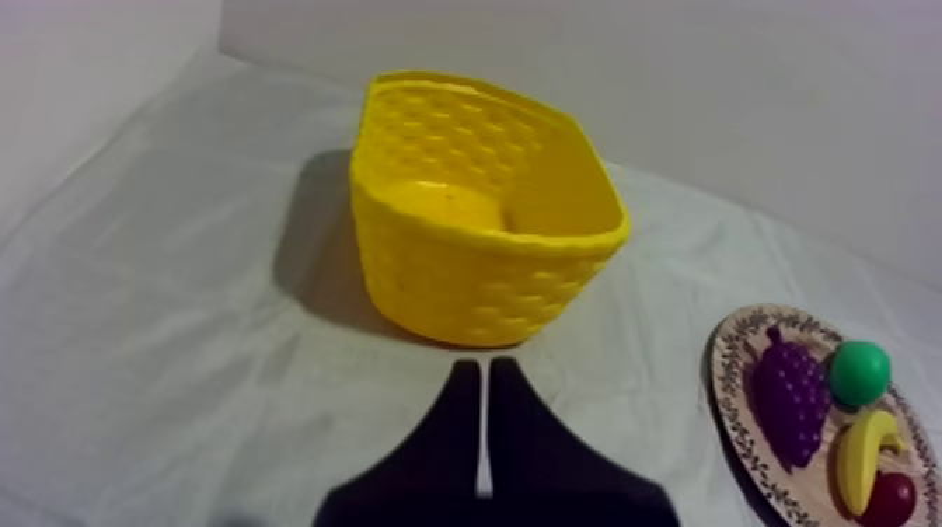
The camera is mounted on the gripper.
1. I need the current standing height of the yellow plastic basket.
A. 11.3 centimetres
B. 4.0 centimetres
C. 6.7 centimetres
A. 11.3 centimetres
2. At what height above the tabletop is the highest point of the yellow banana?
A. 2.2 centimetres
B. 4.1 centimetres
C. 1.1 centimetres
B. 4.1 centimetres
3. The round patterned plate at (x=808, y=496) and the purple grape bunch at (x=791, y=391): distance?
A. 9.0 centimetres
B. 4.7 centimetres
A. 9.0 centimetres
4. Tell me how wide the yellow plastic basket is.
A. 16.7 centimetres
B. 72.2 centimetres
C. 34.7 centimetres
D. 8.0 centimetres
A. 16.7 centimetres
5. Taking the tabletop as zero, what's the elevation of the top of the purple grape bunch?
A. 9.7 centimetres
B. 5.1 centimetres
B. 5.1 centimetres
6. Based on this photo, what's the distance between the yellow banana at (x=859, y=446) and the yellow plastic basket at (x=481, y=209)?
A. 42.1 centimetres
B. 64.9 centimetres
A. 42.1 centimetres
